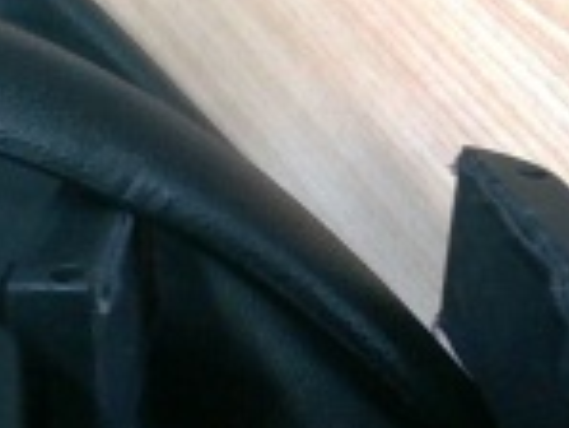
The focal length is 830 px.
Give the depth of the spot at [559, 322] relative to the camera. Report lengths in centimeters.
7.9 cm.
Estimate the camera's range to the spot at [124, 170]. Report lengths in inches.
3.5 in.
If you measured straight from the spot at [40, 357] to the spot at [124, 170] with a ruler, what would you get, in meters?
0.024 m.
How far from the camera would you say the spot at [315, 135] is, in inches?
6.1 in.
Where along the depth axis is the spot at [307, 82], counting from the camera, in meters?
0.158 m.
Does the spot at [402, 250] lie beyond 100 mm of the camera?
Yes.
